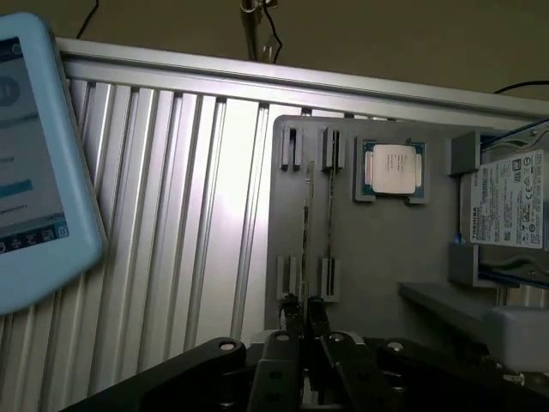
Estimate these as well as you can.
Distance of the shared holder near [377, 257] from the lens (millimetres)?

Approximately 291 millimetres.

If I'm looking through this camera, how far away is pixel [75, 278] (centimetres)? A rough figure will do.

Estimated at 26 centimetres.

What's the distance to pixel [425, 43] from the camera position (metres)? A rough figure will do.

Maybe 1.19 metres.

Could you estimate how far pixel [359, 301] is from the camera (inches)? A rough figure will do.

The camera is 11 inches from pixel [359, 301].

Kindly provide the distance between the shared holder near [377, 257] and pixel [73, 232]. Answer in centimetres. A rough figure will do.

Straight line: 25 centimetres.

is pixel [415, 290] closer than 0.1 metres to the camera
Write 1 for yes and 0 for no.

0

